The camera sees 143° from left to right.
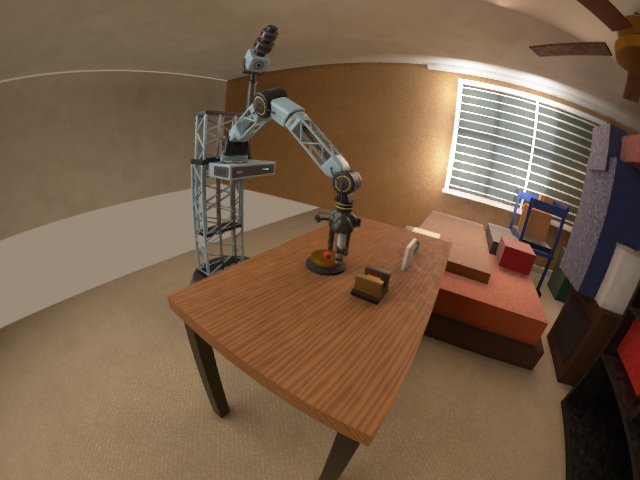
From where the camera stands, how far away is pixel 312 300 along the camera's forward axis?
0.79 metres

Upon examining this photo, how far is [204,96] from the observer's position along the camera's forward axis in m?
4.79

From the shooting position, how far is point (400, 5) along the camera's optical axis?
1.52 metres

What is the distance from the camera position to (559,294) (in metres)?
2.07

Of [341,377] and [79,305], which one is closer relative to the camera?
[341,377]

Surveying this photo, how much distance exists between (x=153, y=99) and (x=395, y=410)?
5886 mm

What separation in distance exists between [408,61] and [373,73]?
0.61 m

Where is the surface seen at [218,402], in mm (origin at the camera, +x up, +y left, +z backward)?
(-717, 448, -917)

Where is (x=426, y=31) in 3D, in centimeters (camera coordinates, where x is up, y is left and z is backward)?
(219.1, -111.9, -191.2)

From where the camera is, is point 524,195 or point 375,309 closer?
point 375,309

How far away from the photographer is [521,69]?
194.0 centimetres

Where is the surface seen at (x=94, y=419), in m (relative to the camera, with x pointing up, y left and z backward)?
(-0.895, 1.125, -0.695)

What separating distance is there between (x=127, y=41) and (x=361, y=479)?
4.61 metres

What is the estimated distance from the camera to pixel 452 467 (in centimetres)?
74.2

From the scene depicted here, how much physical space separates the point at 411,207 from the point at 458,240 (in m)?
1.56

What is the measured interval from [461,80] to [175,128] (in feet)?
17.49

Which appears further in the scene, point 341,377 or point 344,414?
point 341,377

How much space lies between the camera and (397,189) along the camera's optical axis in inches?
148.21

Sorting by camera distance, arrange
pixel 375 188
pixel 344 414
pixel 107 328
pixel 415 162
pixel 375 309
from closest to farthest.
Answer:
pixel 344 414 → pixel 375 309 → pixel 107 328 → pixel 415 162 → pixel 375 188

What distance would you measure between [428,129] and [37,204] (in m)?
6.50

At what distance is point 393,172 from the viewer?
3.72 m

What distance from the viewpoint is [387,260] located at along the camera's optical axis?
3.637ft

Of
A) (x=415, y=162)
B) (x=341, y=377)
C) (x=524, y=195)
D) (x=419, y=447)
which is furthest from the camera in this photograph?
(x=415, y=162)
